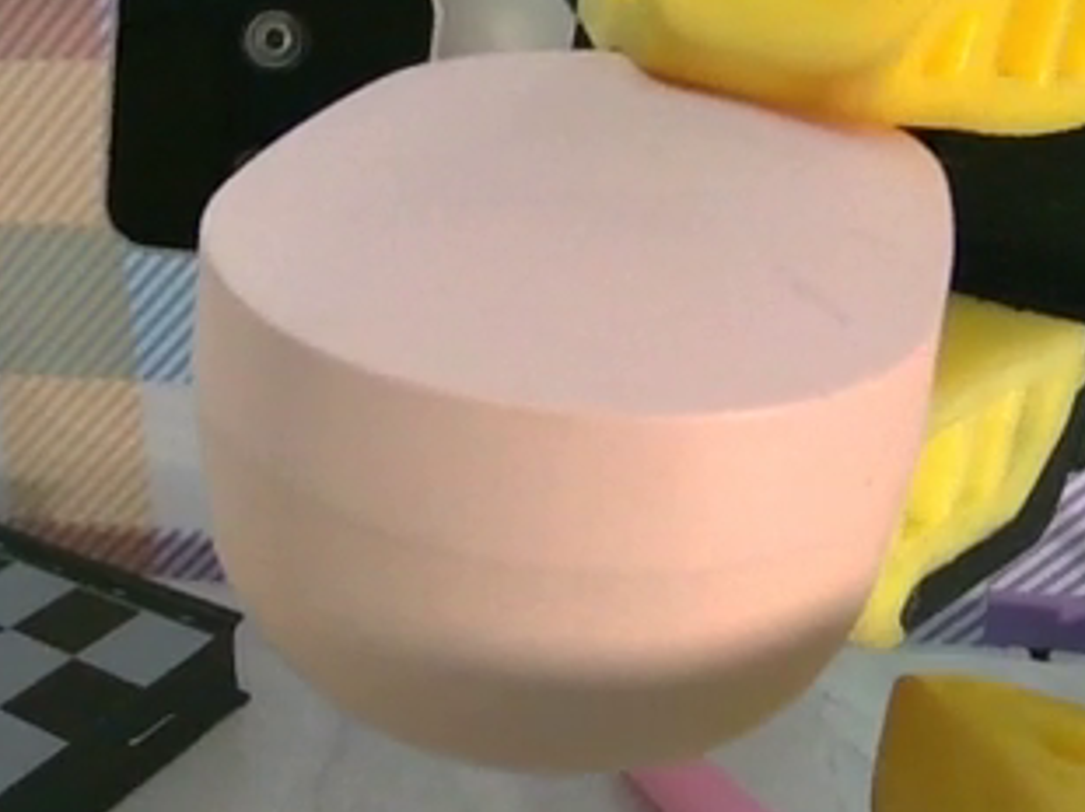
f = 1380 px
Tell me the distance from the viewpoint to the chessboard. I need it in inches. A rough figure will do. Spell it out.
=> twenty-one inches
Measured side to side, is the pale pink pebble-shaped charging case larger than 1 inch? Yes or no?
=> yes
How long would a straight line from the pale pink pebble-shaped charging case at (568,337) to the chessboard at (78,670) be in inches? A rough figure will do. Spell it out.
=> twenty-one inches
